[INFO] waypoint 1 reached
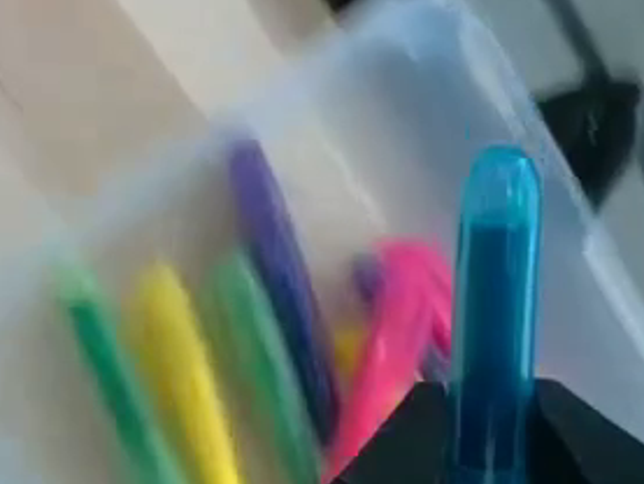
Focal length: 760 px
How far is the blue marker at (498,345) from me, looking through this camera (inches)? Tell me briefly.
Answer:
It's roughly 3.7 in from the lens.
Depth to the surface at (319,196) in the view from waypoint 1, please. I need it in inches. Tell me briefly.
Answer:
It's roughly 8.2 in from the lens.
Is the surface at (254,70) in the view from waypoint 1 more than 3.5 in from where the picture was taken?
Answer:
Yes.
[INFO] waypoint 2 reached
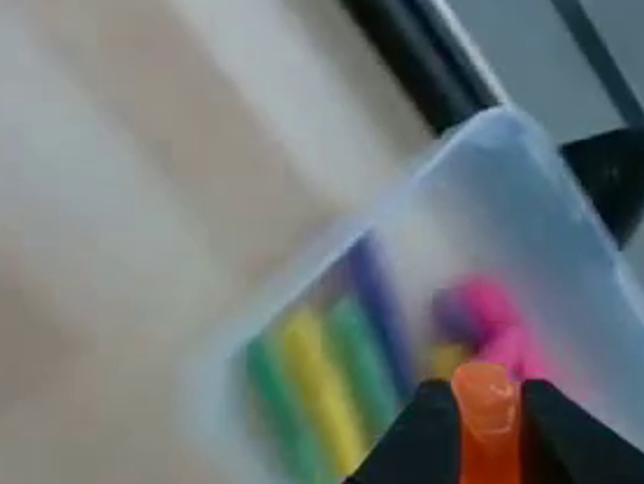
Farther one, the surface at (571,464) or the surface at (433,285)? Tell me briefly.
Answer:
The surface at (433,285) is deeper.
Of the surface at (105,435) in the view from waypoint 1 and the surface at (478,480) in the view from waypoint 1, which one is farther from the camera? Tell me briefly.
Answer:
The surface at (105,435) in the view from waypoint 1 is further away.
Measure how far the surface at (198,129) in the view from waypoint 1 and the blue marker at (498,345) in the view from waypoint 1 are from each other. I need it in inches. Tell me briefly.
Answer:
I'd say 4.9 in.
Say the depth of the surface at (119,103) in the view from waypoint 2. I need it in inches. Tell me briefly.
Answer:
9.2 in or so.
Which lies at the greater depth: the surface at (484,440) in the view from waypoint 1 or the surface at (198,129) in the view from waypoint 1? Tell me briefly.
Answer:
Looks like the surface at (198,129) in the view from waypoint 1.
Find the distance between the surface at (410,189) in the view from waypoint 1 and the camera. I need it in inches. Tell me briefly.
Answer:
Approximately 8.7 in.
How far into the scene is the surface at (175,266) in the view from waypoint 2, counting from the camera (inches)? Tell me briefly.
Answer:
The depth is 9.1 in.
